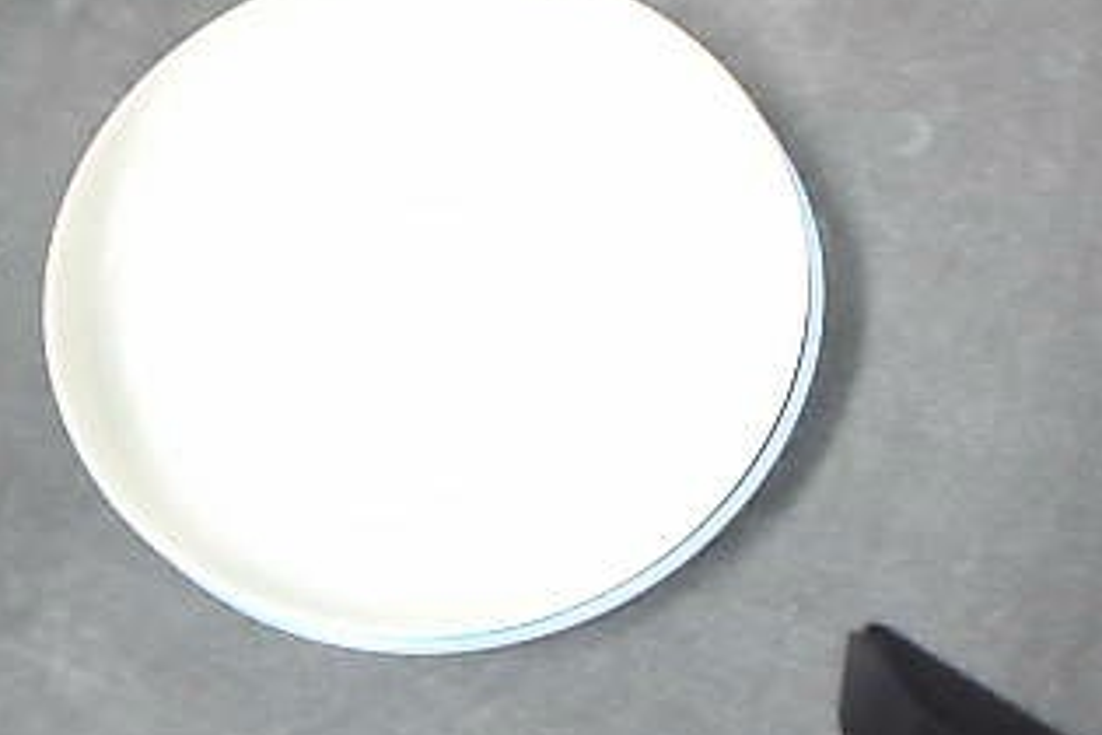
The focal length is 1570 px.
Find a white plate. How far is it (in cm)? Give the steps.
Location: (439, 264)
Edge pixels: (171, 563), (690, 43)
Apparent span = sqrt((690 - 171)**2 + (563 - 43)**2) = 735 px
True span ~ 20.2 cm
Distance from the camera = focal length * true span / apparent span = 1570 * 20.2 / 735 = 43.1 cm
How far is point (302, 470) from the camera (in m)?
0.425
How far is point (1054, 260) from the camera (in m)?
0.419
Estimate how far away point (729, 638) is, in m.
0.386
